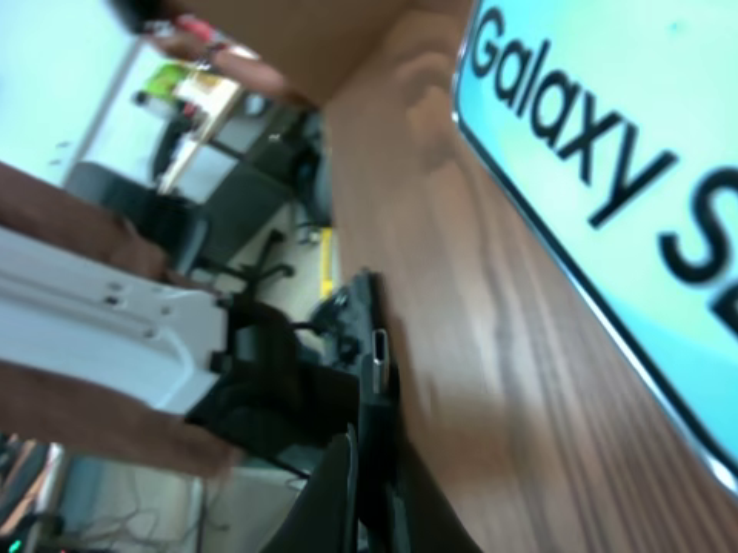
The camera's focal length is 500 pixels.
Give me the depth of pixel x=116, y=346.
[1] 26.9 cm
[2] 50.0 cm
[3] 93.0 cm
1
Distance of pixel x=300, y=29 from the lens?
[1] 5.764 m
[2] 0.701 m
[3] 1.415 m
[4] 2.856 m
2
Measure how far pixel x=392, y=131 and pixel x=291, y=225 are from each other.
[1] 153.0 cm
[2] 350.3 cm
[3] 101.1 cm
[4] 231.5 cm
4
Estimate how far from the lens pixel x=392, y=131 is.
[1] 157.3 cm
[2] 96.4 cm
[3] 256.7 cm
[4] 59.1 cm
4
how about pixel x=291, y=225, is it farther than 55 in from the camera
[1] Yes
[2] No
1
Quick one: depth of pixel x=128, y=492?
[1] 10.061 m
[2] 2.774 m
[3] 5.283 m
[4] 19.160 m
2
